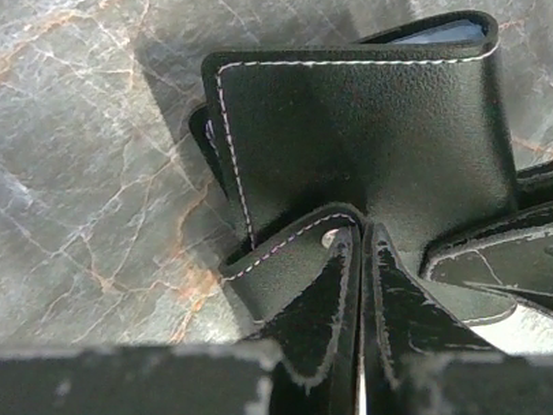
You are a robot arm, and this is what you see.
Is the gap between the camera and pixel x=275, y=22 smaller than 3.9 inches?
no
I want the one farther from the camera, pixel x=58, y=159 or pixel x=331, y=265.
pixel x=58, y=159
Range to pixel x=45, y=231?
5.7 inches
Please tell me the depth of pixel x=500, y=176 as seen from the camera.
5.7 inches
I'd like the distance from the camera to pixel x=268, y=311.
6.7 inches
In this picture, how far from the camera is pixel x=438, y=194?
5.9 inches
In three-dimensional space, how far apart are pixel x=438, y=194 and pixel x=331, y=265?
2.0 inches
